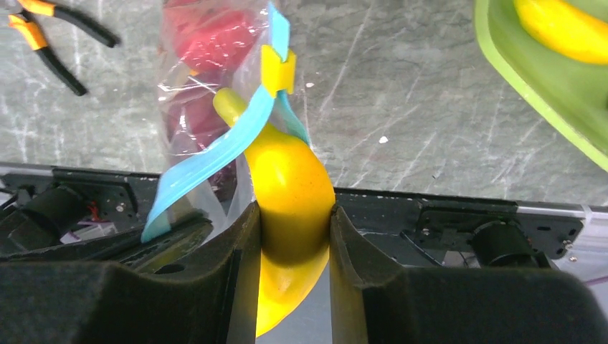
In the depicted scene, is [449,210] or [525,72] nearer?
[525,72]

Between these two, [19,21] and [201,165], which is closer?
[201,165]

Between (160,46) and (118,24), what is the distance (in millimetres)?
46

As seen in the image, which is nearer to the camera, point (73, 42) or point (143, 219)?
point (73, 42)

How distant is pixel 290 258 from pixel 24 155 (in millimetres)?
505

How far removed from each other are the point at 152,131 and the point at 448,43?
1.166 ft

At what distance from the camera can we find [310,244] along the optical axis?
0.13 metres

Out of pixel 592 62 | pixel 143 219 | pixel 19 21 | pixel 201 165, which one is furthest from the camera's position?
pixel 143 219

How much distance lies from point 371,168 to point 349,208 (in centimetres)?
6.8

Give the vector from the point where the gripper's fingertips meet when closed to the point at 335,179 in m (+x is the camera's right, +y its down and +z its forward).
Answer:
(0.039, -0.007, 0.252)

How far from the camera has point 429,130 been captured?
0.35 meters

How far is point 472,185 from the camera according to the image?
1.260ft

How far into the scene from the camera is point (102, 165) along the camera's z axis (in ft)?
1.42

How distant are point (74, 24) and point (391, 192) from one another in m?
0.40

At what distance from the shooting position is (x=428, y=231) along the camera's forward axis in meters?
0.42

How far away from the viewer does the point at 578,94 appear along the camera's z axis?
0.31 meters

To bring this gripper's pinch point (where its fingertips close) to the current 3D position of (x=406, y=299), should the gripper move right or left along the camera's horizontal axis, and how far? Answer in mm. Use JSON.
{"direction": "right", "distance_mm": 17}

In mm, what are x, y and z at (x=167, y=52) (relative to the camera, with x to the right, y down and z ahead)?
(-155, -128, 336)

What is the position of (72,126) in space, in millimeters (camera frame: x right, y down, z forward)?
(-312, -58, 404)

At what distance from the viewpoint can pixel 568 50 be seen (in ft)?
0.88

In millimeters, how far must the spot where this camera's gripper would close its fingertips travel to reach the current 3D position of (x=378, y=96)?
227

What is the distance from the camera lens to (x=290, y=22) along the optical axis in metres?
0.31

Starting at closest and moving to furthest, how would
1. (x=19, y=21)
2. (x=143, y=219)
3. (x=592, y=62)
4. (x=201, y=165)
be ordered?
(x=201, y=165), (x=592, y=62), (x=19, y=21), (x=143, y=219)

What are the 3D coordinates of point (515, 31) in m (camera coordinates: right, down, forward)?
(0.191, -0.129, 0.285)

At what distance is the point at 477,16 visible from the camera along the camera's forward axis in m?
0.22

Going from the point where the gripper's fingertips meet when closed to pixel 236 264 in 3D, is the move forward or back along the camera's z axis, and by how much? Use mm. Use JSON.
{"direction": "back", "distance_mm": 69}

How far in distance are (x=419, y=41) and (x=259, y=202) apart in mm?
256
